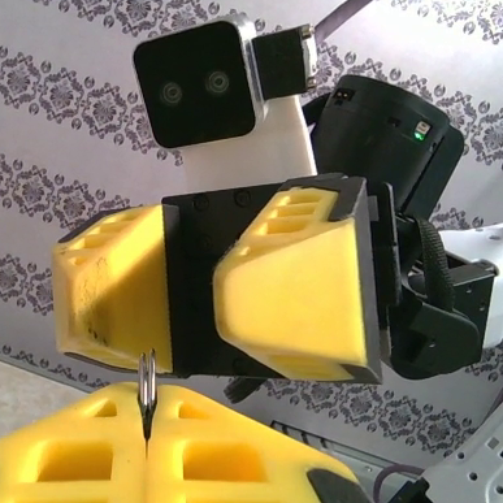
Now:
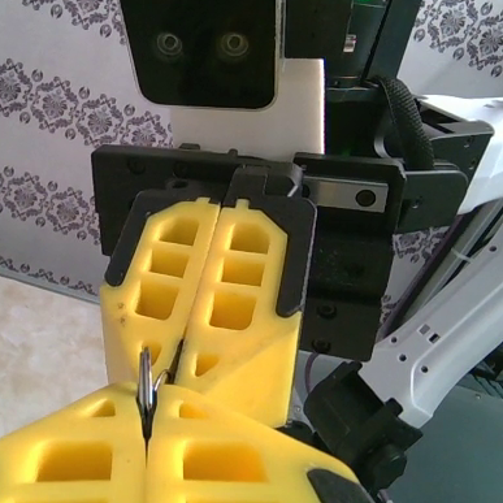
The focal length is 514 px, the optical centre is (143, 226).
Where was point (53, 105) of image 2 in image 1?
hidden
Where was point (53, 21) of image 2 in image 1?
[116, 147]
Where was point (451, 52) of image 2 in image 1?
[499, 165]
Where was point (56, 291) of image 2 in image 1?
hidden
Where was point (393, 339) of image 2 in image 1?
[460, 455]
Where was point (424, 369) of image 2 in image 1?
[500, 490]
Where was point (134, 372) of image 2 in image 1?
moved
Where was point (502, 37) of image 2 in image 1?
out of view
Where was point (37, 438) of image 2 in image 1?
on the gripper
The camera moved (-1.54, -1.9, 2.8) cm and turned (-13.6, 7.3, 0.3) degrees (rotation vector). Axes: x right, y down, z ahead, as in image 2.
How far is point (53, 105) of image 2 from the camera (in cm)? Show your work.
Match in image 1: hidden, so can't triangulate
Depth ≈ 63.9 cm
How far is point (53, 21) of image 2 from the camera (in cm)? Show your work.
Match in image 1: (116, 147)
Lens distortion: small
Without the rotation = (116, 147) rotated by (13.6, -7.3, -0.3) degrees = (44, 13)
Shift in x = 44 - 53 = -9 px, too small to triangulate
Depth ≈ 59.5 cm
